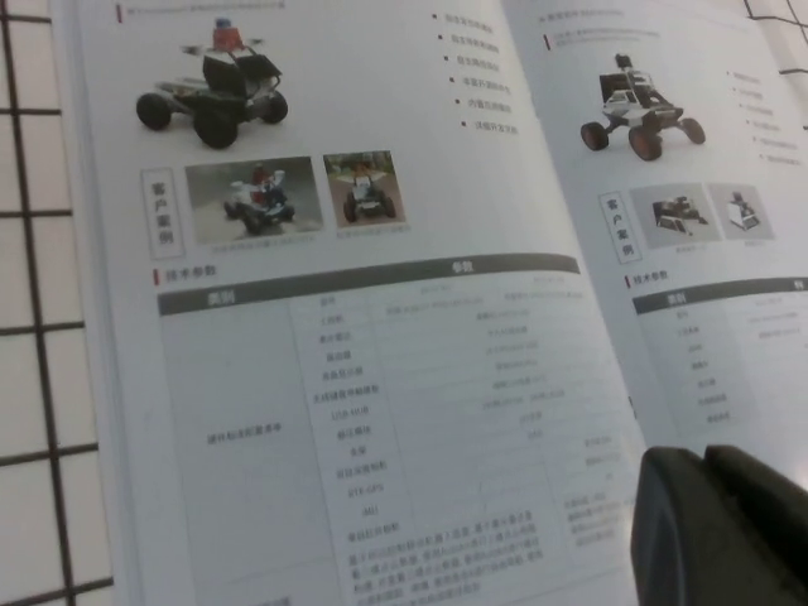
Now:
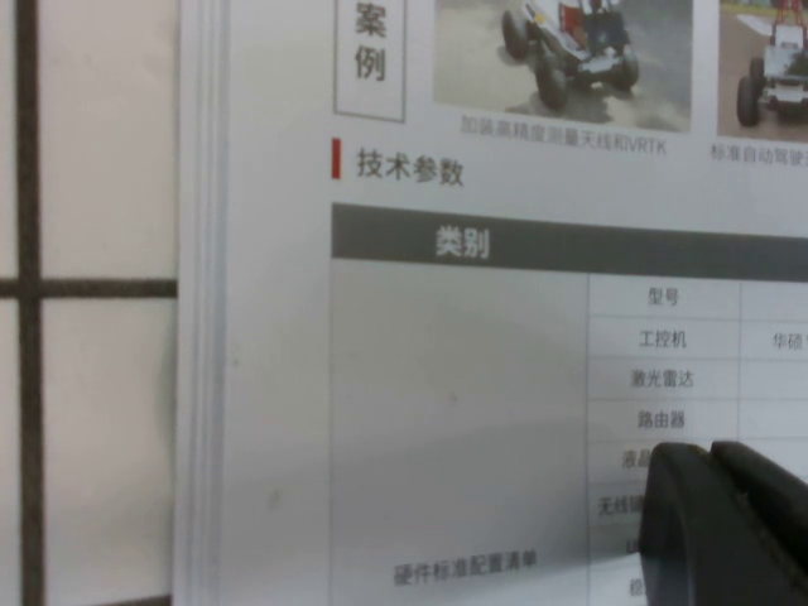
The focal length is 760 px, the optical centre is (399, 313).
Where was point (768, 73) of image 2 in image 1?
[356, 198]
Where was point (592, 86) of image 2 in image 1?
[273, 220]
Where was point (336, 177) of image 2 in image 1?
[157, 284]
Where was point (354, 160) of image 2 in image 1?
[164, 276]
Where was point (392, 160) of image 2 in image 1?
[181, 272]
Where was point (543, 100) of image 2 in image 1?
[250, 231]
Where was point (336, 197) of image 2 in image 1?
[158, 291]
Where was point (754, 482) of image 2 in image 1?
on the gripper
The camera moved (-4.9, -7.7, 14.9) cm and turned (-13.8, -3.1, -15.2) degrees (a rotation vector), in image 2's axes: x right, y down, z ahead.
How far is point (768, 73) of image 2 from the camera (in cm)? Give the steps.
Same point in image 1: (356, 198)
Lens distortion: small
Without the rotation = (356, 198) rotated by (13.8, 3.1, 15.2) degrees = (455, 0)
Parallax in x = 455 - 768 = -313 px
Pixels from centre = 455 - 399 = 56 px
Depth = (focal length × move right - pixels from centre × move ahead) / parallax = (760 × (-4.9) - 56 × 14.9) / (-313) = (-3724 - 834.4) / (-313) = -4558.4 / (-313) = 14.6 cm
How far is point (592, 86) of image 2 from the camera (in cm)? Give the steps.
Same point in image 1: (273, 220)
Lens distortion: small
Without the rotation = (273, 220) rotated by (13.8, 3.1, 15.2) degrees = (363, 1)
Parallax in x = 363 - 592 = -229 px
Pixels from centre = 363 - 399 = -36 px
Depth = (focal length × move right - pixels from centre × move ahead) / parallax = (760 × (-4.9) - (-36) × 14.9) / (-229) = (-3724 - (-536.4)) / (-229) = -3187.6 / (-229) = 13.9 cm
